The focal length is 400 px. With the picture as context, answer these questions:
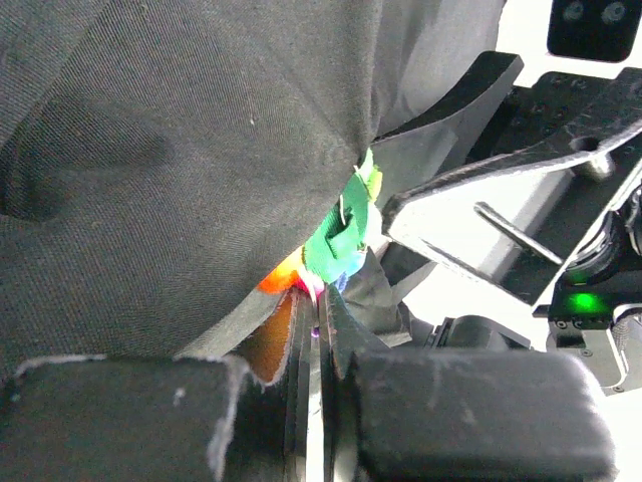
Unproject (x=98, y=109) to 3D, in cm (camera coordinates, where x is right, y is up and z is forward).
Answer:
(-4.6, 2.8, 8.1)

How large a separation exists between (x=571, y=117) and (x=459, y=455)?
18.6 cm

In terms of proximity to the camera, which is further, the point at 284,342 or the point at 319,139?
the point at 319,139

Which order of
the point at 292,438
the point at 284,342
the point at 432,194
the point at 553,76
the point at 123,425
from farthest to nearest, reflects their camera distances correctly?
the point at 553,76, the point at 432,194, the point at 284,342, the point at 292,438, the point at 123,425

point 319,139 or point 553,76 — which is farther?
point 553,76

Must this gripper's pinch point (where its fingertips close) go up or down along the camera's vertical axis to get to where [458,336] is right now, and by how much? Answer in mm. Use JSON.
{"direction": "down", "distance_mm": 69}

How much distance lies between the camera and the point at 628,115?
0.457 ft

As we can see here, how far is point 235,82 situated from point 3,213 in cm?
5.8

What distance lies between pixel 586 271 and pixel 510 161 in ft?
0.479

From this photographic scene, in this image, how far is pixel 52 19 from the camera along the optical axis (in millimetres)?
68

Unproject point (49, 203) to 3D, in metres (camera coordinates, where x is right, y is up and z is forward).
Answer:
(-0.055, 0.008, 0.079)

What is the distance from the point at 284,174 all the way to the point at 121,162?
0.047 meters

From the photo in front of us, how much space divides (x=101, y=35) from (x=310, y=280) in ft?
0.292

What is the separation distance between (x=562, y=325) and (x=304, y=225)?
0.205 meters

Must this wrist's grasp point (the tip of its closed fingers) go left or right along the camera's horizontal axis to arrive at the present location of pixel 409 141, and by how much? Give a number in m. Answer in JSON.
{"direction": "right", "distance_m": 0.041}

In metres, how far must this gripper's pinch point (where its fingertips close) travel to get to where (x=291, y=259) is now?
0.025

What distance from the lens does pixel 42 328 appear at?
0.082 meters

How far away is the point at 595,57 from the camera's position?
0.190 meters

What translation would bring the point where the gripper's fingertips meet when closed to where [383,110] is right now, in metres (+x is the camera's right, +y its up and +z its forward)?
(0.041, 0.098, 0.088)

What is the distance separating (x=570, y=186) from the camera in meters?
0.153

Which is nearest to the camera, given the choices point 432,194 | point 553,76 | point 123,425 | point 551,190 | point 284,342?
point 123,425

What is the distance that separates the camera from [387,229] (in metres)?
0.119

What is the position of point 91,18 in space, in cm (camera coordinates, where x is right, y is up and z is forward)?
(-4.4, 4.3, 7.4)

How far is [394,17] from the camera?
8.19 inches

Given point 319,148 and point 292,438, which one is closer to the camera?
point 292,438

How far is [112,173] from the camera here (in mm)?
86

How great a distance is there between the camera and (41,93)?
0.071m
